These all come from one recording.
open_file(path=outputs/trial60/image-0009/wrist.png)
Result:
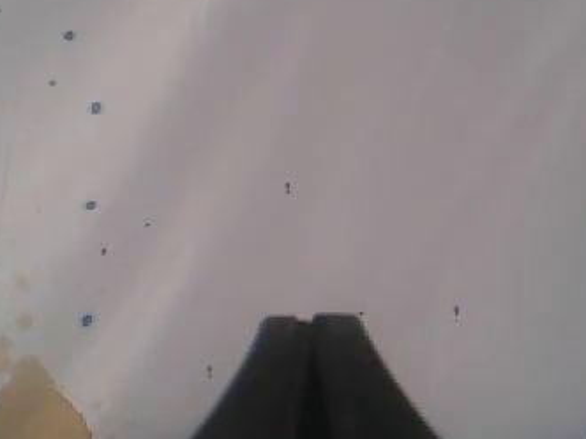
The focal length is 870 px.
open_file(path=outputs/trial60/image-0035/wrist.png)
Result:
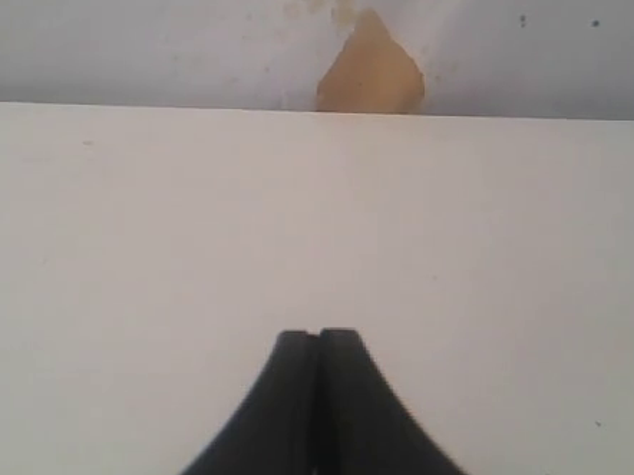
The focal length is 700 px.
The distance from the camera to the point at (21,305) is 45.0 centimeters.
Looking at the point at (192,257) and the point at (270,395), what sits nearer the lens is the point at (270,395).
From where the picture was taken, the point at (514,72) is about 75.1 centimeters away.
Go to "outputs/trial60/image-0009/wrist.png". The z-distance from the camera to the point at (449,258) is 84.4 centimeters.
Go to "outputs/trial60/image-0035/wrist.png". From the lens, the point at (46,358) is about 40.9 centimeters away.
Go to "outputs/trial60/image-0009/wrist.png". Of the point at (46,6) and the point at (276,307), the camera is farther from the point at (276,307).
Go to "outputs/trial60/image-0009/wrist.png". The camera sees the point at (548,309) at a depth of 88.5 centimeters.
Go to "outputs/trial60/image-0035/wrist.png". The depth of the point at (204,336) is 42.6 centimeters.
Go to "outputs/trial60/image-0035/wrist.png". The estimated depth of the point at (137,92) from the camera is 77.9 centimeters.
